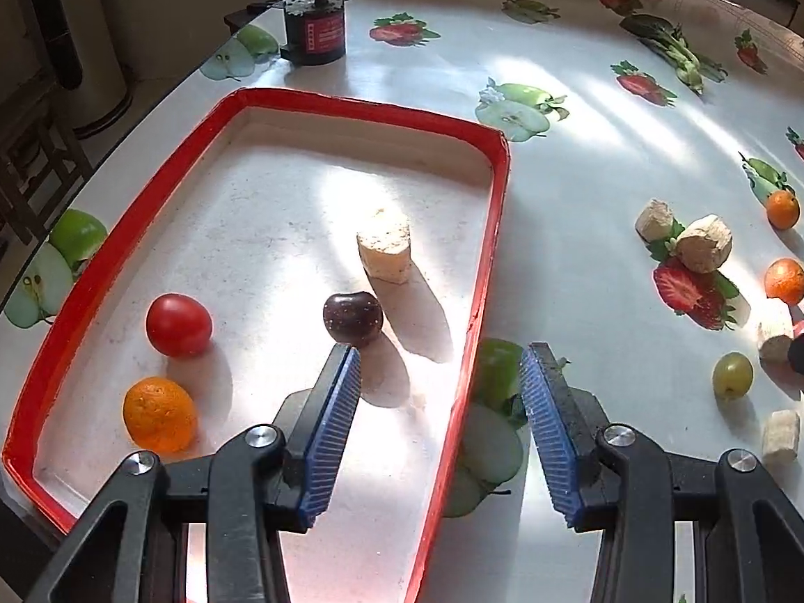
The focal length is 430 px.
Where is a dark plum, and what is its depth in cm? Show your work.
Location: (353, 317)
Opposite edges: (324, 323), (384, 318)
Span in the image = sqrt((384 - 324)**2 + (323 - 318)**2) = 60 px
Physical span ~ 2.8 cm
Distance from the camera = focal length * physical span / span in the image = 430 * 2.8 / 60 = 20.1 cm
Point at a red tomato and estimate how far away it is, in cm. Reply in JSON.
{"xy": [179, 324], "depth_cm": 17.2}
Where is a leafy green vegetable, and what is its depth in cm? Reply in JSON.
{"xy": [670, 47], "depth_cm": 46.9}
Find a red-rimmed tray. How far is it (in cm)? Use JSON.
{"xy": [489, 232], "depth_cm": 23.5}
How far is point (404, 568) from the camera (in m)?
0.14
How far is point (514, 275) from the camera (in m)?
0.24
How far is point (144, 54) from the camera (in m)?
1.53
